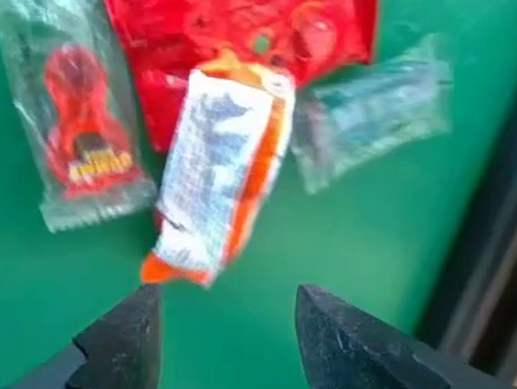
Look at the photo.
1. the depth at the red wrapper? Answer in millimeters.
143 mm
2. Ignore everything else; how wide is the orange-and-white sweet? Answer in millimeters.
35 mm
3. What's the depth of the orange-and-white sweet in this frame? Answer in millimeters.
149 mm
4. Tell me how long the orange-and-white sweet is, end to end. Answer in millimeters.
76 mm
